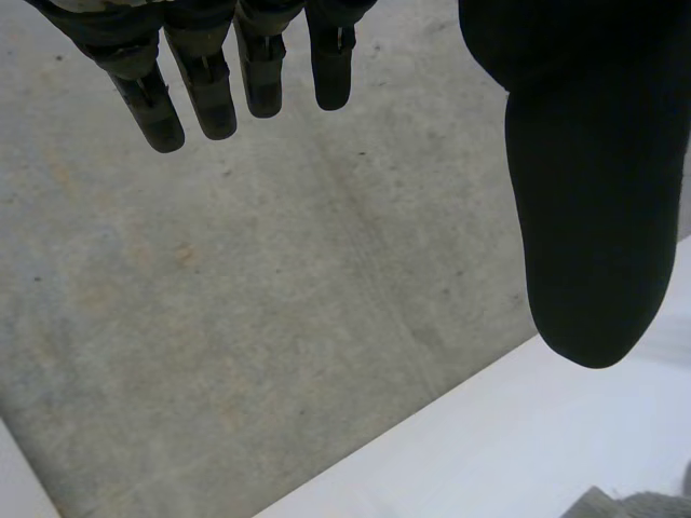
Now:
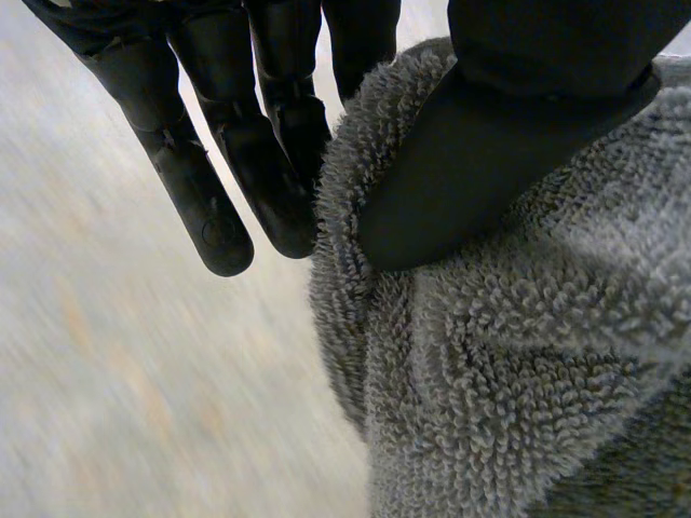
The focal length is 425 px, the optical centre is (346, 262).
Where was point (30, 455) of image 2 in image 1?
[41, 273]
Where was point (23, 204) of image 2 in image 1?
out of view
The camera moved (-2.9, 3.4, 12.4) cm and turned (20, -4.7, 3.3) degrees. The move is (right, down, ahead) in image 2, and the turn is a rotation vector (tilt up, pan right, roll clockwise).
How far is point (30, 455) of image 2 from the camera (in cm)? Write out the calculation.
Match in image 1: (41, 273)
Lens distortion: small
With the camera's turn undone = (41, 273) rotated by (-20, 4.7, -3.3) degrees = (75, 442)
Shift in x = 75 - 30 = 45 px
Pixels from centre = 75 - 346 = -271 px
Depth = (focal length * move right - pixels from centre * move ahead) / shift = (425 * (-2.9) - (-271) * 12.4) / 45 = (-1232.5 - (-3360.4)) / 45 = 2127.9 / 45 = 47.3 cm
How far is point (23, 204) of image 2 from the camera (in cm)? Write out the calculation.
Match in image 1: out of view, so can't triangulate
Estimated depth ~ 58.0 cm
